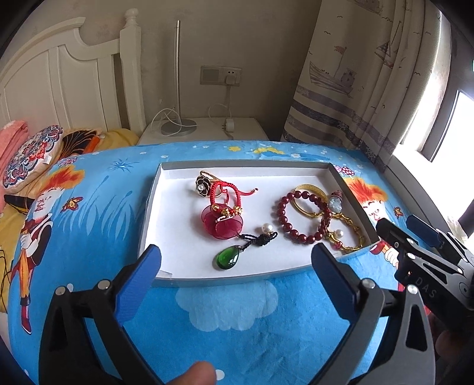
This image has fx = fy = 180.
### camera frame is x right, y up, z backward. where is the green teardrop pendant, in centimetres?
(-0.9, -6.6, -18.4)

